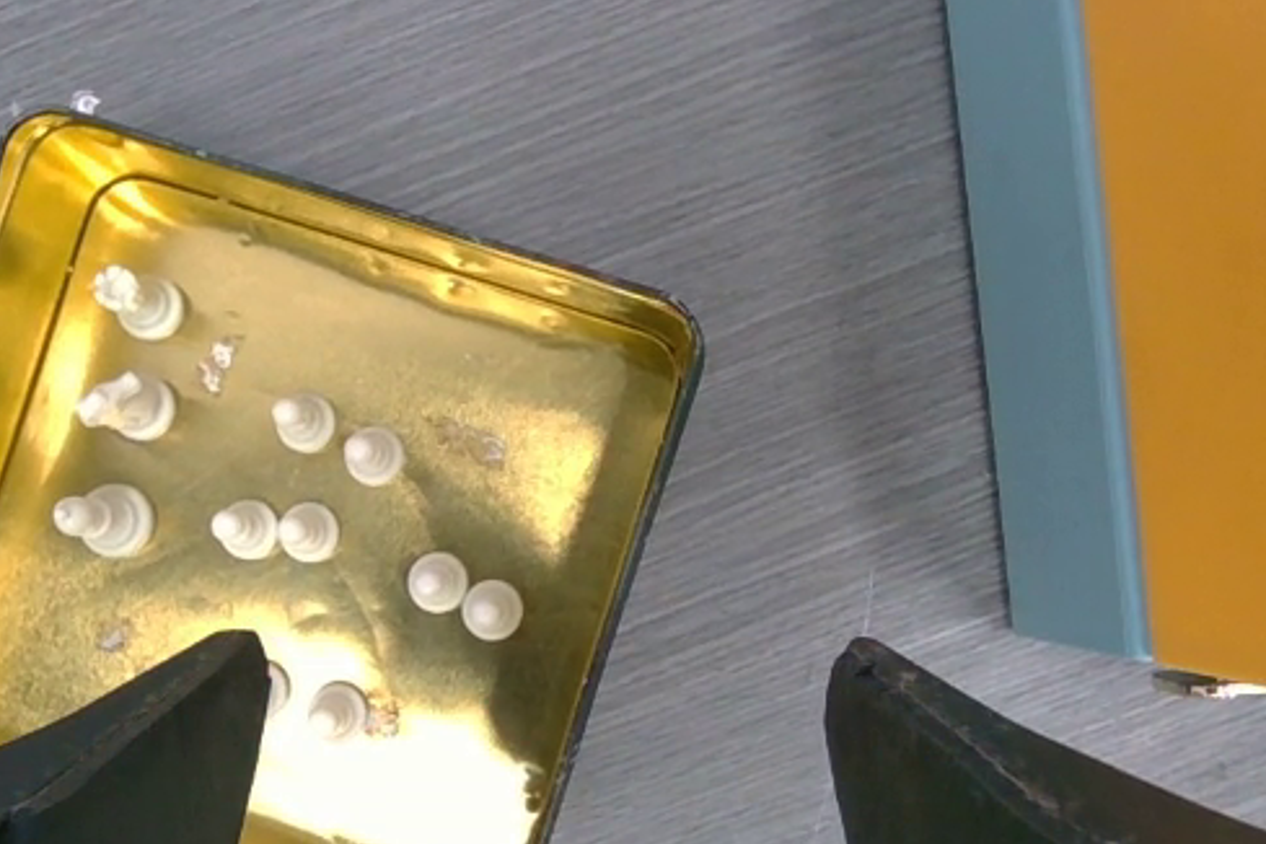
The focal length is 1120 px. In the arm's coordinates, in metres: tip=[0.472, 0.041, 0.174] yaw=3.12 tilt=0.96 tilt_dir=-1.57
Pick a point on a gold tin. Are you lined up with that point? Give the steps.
Gold tin: pixel (6, 229)
Going straight down, the gripper lands at: (564, 642)
Error right in the picture: about -0.133 m
Error up in the picture: about 0.100 m
Picture right, in the arm's axes = (cos(yaw), sin(yaw)) = (cos(3.12), sin(3.12)) = (-1.000, 0.022)
Picture up, in the arm's axes = (-sin(yaw), cos(yaw)) = (-0.022, -1.000)
Move = error right * picture right + error up * picture up = -0.133 * (-1.000, 0.022) + 0.100 * (-0.022, -1.000) = (0.131, -0.103) m
Goal = tip + move = (0.472, 0.041) + (0.131, -0.103) = (0.603, -0.062) m
Length of the move = sqrt(0.131^2 + (-0.103)^2) = 0.167 m
Lined up (within 0.02 m)? 0.167 >= 0.02, so no
